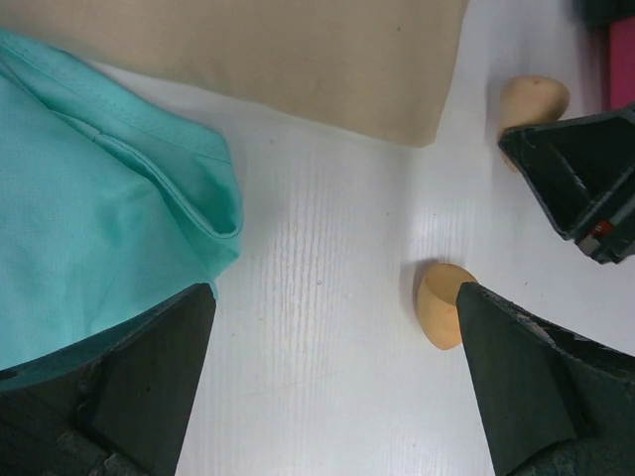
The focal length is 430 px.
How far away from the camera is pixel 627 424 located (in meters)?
0.06

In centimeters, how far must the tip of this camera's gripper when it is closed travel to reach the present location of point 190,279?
8.8

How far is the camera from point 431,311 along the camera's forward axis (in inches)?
10.08

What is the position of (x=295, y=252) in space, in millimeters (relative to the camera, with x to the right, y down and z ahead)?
(-13, 8, 251)

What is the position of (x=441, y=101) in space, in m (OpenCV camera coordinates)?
(0.072, -0.079, 0.245)

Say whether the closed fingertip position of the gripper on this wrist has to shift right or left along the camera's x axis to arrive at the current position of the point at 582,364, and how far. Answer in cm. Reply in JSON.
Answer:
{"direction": "right", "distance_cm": 4.3}

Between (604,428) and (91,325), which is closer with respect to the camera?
(604,428)

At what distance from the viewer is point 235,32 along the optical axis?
20.3 cm

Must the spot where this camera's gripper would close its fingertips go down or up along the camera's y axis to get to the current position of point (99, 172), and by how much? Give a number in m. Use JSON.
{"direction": "up", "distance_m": 0.049}

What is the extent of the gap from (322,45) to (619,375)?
19.8 cm

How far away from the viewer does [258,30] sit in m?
0.21

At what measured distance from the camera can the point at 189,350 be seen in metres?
0.13

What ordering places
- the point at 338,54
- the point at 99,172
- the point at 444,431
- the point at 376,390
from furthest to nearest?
the point at 444,431 > the point at 376,390 > the point at 338,54 > the point at 99,172

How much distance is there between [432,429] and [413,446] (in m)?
0.02

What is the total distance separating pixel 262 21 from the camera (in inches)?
8.13

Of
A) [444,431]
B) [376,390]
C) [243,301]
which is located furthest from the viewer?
[444,431]

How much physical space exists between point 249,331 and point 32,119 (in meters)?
0.15

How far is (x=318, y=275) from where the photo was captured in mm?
258

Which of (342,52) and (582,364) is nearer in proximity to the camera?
(582,364)

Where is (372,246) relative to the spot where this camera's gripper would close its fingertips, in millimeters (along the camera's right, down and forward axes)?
(28, -14, 117)

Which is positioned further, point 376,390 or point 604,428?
point 376,390

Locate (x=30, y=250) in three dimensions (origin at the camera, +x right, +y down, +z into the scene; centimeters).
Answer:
(-12.4, 0.5, 19.1)

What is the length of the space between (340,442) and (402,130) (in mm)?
205

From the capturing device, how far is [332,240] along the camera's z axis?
0.26 metres

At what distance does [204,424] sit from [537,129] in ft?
0.82

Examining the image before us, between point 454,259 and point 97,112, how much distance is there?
22.5 cm

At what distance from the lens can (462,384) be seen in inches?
12.12
